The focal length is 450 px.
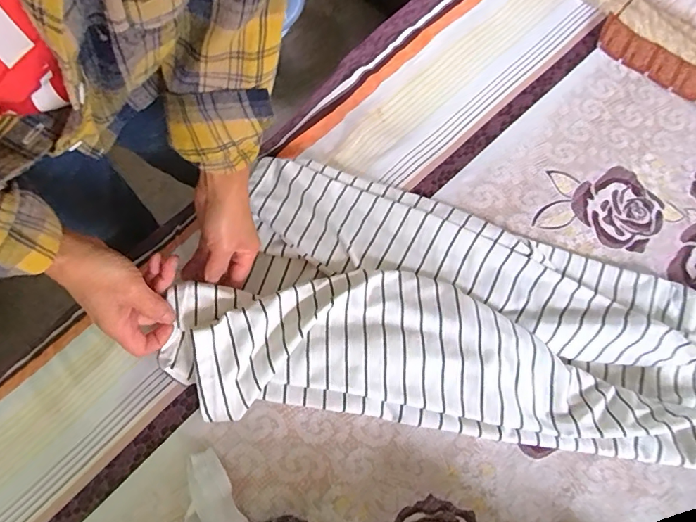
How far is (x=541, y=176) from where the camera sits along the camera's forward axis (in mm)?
600

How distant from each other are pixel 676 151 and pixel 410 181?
1.236ft

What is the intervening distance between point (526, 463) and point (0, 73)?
1.776 feet

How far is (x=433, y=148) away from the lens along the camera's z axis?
1.994 ft

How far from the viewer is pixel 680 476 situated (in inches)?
19.51

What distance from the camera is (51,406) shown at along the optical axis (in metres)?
0.469

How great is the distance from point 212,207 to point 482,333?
1.001 feet

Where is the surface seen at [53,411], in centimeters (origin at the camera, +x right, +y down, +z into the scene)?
(-31.8, 16.3, 46.7)

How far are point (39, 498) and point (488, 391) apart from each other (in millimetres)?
470

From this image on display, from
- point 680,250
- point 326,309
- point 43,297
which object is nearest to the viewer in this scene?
point 326,309

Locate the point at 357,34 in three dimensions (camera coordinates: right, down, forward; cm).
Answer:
(2.9, -71.9, 143.7)

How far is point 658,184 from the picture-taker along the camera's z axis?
0.625 meters

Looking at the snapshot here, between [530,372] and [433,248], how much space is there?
167 millimetres

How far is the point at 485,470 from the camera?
47.4 centimetres

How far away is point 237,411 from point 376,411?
14.3 centimetres

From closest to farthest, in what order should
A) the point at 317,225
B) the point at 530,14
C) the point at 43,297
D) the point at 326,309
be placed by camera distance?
the point at 326,309
the point at 317,225
the point at 530,14
the point at 43,297

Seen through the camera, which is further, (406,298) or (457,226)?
(457,226)

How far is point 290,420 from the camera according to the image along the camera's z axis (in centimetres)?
46.0

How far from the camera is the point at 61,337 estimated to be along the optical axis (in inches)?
20.41

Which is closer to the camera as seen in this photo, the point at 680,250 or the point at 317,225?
the point at 317,225

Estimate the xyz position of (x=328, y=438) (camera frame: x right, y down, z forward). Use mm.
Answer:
(-21, 182, 462)

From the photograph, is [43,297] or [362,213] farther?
[43,297]

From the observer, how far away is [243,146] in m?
0.404
